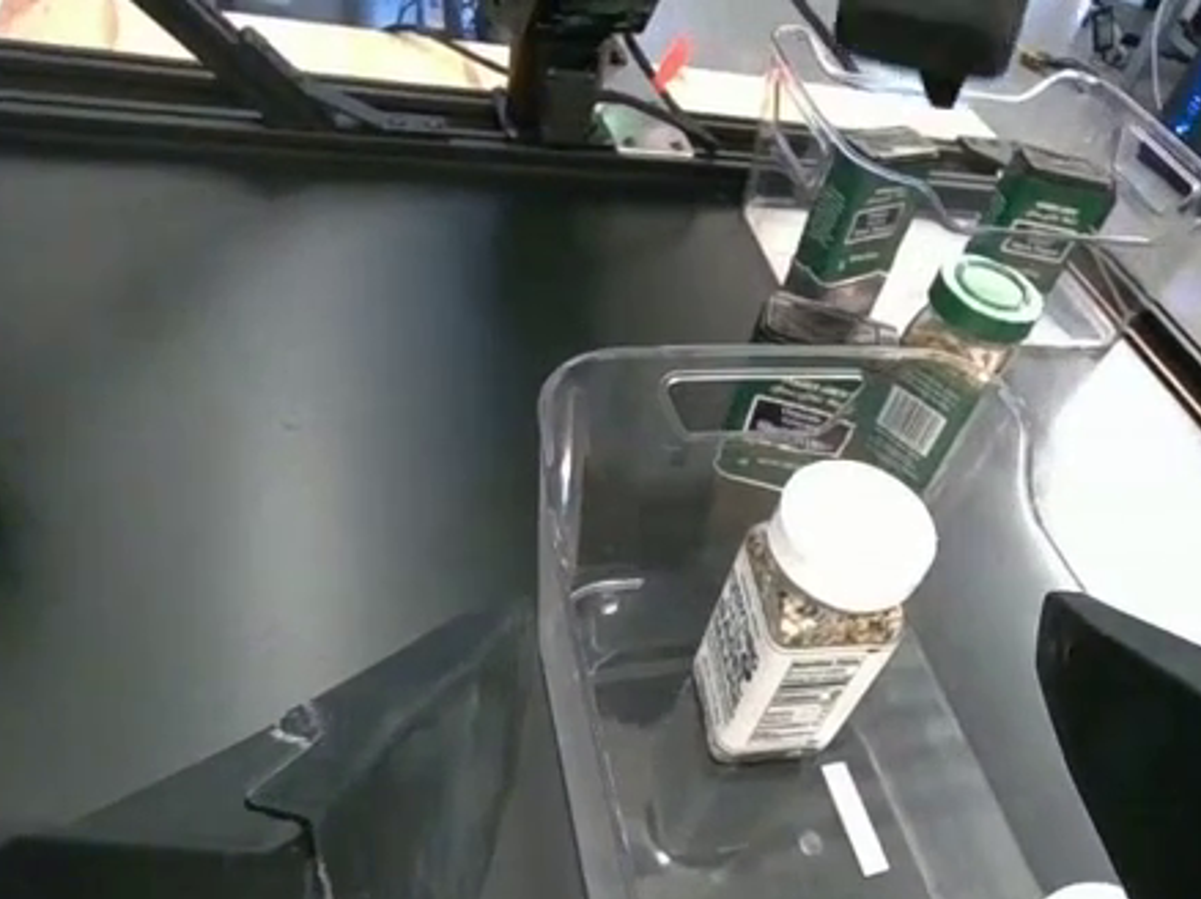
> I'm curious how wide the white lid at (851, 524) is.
It measures about 1.7 inches.
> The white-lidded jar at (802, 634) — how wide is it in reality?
Close to 2.1 inches.
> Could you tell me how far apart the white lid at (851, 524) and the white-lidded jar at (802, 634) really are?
approx 1.3 inches
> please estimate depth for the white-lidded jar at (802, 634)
Estimated at 9.8 inches.
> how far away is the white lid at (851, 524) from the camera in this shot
Roughly 9.7 inches.
